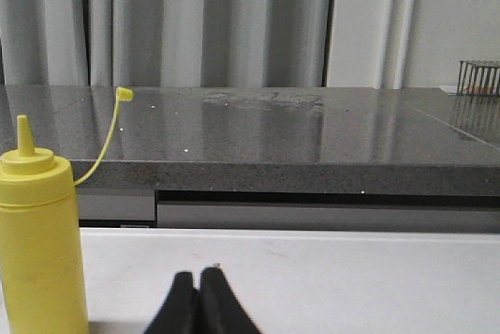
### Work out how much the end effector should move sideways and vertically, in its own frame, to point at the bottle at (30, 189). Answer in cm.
Left: 12.1 centimeters, down: 4.9 centimeters

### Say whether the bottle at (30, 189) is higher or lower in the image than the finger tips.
Higher

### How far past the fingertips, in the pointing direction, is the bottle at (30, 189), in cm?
Approx. 20.0 centimeters

